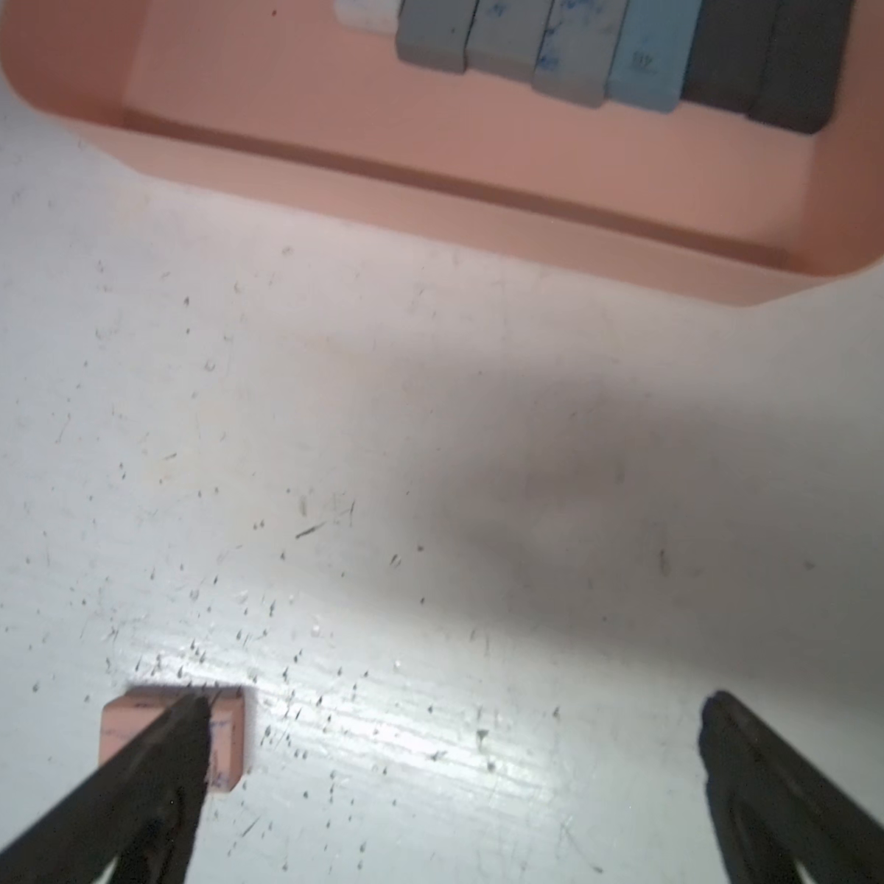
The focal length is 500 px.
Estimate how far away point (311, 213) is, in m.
0.184
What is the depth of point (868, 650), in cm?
16.1
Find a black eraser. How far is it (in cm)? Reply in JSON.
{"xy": [795, 96], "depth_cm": 16.7}
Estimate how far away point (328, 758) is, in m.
0.167
